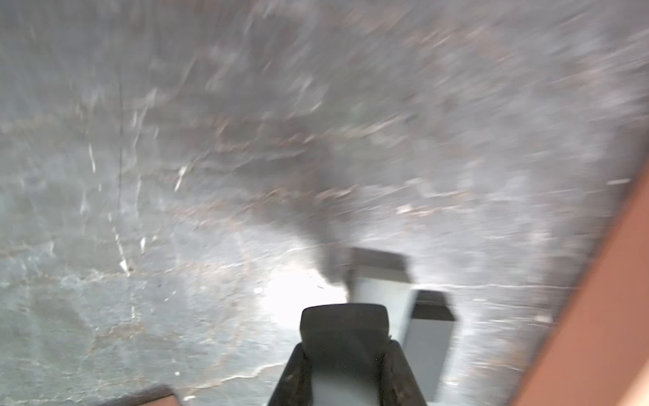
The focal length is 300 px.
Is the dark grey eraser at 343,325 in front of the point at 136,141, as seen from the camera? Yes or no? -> yes
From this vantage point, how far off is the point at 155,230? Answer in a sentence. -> The point at 155,230 sits about 12.2 cm away.
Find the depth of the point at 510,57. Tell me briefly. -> Estimated at 10.3 cm.
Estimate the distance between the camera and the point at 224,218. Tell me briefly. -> Looks like 12.1 cm.
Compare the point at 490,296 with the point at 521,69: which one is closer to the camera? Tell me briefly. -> Looks like the point at 521,69.
